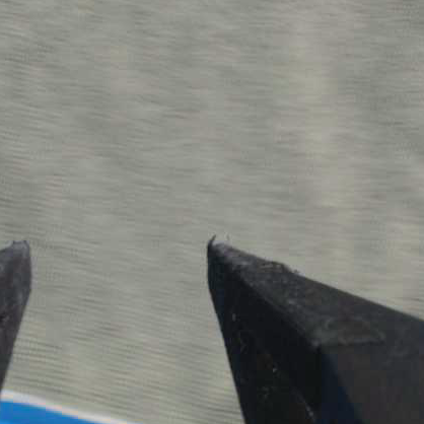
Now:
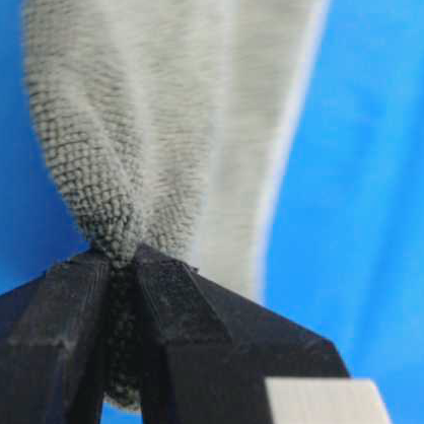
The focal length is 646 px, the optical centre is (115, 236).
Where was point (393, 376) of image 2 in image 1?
out of view
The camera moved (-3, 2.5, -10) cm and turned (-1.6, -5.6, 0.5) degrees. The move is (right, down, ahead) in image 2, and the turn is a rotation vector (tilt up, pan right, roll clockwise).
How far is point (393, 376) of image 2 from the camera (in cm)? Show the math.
Same point in image 1: out of view, so can't triangulate
Estimated depth ≈ 32.8 cm
